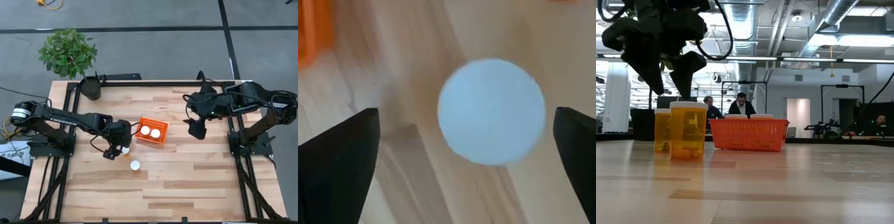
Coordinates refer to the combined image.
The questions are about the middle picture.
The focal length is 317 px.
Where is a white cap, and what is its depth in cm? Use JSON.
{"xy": [493, 112], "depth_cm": 13.1}
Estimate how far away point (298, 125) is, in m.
0.203
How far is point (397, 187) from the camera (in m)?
0.199
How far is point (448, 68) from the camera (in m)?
0.198
